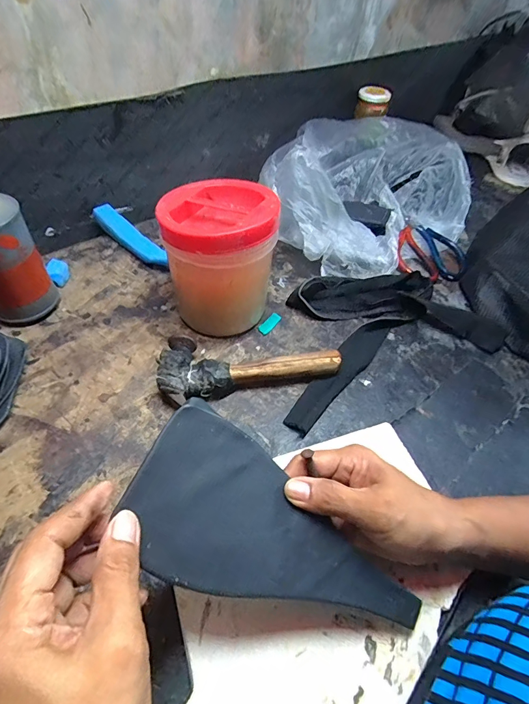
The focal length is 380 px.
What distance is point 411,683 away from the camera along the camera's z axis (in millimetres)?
242

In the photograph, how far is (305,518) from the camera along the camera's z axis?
0.811 feet

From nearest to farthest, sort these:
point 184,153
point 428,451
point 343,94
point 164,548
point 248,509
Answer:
1. point 164,548
2. point 248,509
3. point 428,451
4. point 184,153
5. point 343,94

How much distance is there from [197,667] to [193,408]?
0.167 m

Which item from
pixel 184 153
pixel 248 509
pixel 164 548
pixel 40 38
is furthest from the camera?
pixel 184 153

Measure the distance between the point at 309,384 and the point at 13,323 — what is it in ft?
1.141

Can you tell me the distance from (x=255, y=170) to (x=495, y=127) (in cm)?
57.2

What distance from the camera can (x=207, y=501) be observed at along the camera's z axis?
0.227 meters

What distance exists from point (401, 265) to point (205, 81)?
1.252 ft

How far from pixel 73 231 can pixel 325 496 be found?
0.545m

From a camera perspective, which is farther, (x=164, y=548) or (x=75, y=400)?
(x=75, y=400)

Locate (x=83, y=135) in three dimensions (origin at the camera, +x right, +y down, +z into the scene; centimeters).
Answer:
(-23.9, -28.7, 50.2)

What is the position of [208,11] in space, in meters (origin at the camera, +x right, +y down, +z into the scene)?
(-0.073, -0.448, 0.497)

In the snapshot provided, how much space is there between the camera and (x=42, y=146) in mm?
479

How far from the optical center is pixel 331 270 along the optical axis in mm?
516

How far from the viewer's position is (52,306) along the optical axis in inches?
18.06

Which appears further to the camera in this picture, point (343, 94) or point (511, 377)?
point (343, 94)

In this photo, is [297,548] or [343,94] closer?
[297,548]

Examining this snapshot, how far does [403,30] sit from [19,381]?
0.874 meters

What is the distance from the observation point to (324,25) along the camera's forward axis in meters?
0.599

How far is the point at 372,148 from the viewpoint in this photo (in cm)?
63.6

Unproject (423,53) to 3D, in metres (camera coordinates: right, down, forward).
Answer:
(0.303, -0.570, 0.722)

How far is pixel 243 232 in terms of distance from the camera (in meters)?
0.338
